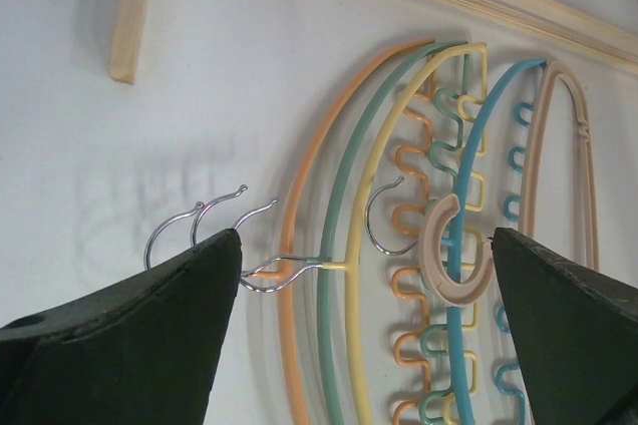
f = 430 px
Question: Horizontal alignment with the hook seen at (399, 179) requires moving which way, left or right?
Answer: right

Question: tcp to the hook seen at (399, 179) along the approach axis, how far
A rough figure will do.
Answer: 0.13 meters

